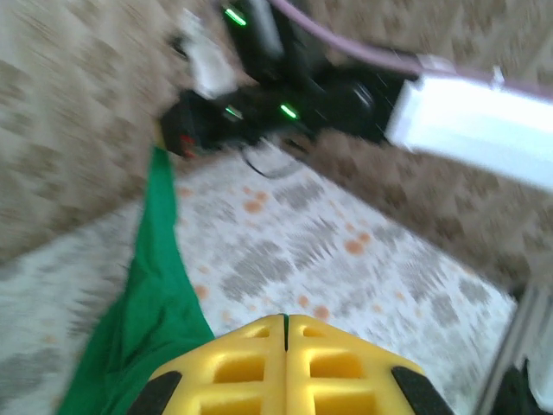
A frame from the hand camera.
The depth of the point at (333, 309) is 23.6 in.
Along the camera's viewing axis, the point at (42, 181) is 22.6 in out.
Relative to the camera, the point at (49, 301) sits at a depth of 21.5 in.
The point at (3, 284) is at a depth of 22.0 in.
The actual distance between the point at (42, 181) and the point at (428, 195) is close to 30.0 in.
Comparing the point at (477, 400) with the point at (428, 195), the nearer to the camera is the point at (477, 400).
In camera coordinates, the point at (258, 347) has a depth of 2.9 in.
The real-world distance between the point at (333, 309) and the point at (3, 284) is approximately 22.1 in.
